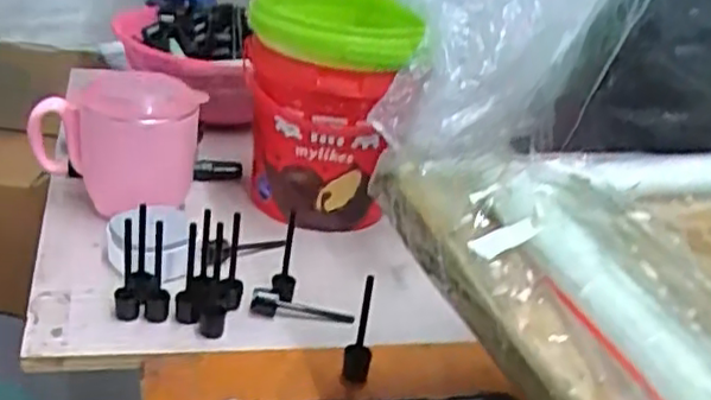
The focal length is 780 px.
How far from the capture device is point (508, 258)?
284 millimetres

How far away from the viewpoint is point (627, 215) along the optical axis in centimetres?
31.8

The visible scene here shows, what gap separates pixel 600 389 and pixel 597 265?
50 mm

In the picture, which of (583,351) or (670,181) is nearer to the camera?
(583,351)

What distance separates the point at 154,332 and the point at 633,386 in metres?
0.298

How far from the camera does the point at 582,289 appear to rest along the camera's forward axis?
0.253m

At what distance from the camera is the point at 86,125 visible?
20.99 inches

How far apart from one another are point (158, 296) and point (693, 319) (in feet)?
0.968

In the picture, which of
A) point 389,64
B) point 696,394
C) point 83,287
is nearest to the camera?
point 696,394

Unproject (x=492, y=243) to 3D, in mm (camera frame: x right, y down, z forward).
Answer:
(51, 16, 291)

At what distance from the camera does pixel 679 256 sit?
0.300 metres

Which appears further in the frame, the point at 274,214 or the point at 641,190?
the point at 274,214

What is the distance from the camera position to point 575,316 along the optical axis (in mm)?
249

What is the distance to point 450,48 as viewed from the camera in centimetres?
49.3

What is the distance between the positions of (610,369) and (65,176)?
1.486 ft

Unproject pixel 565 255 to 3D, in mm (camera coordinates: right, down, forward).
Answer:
(73, 19, 271)

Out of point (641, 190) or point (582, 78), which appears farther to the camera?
point (582, 78)

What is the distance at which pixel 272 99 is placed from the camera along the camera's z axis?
54.0 centimetres

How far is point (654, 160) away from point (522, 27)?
0.617 ft

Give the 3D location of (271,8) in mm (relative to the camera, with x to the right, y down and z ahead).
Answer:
(-57, -128, 521)

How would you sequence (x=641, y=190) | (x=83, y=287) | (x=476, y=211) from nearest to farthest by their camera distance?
(x=476, y=211) < (x=641, y=190) < (x=83, y=287)

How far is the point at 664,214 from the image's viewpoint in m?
0.335

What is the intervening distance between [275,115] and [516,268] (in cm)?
29.2
